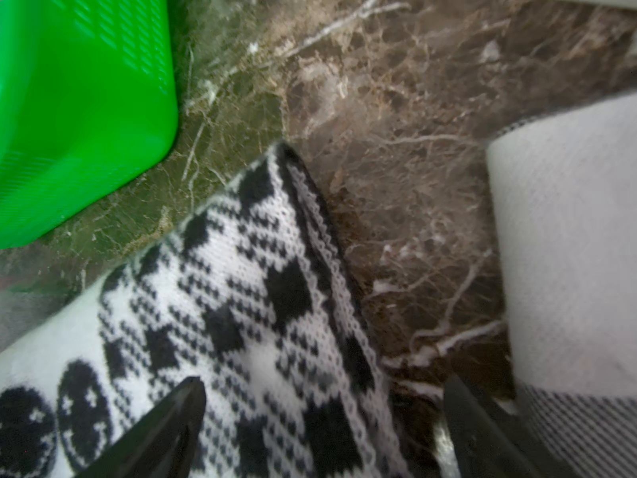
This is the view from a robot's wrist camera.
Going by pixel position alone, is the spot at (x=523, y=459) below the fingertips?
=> Yes.
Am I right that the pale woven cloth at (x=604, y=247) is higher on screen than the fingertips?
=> Yes.
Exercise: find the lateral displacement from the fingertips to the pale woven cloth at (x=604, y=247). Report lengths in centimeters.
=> For the pale woven cloth at (x=604, y=247): 7.9 cm to the right.
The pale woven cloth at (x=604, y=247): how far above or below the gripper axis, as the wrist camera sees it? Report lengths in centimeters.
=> About 5.2 cm up.
